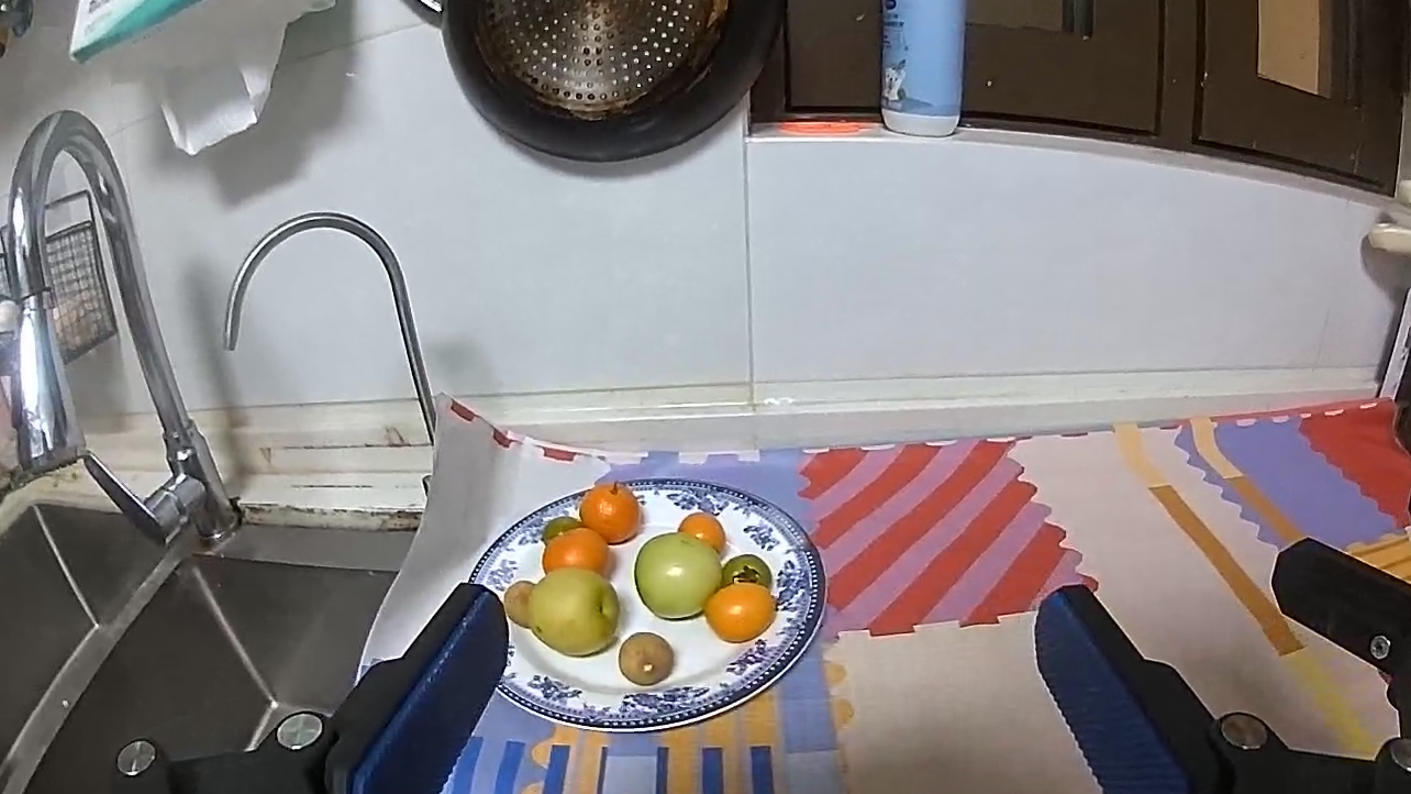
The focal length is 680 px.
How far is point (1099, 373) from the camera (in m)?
0.539
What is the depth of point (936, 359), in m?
0.524
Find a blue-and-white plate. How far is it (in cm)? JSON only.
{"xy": [714, 674], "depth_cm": 33.3}
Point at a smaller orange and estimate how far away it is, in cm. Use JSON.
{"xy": [739, 609], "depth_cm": 35.3}
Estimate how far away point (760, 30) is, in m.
0.388
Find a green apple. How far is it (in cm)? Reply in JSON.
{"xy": [574, 609], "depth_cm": 33.2}
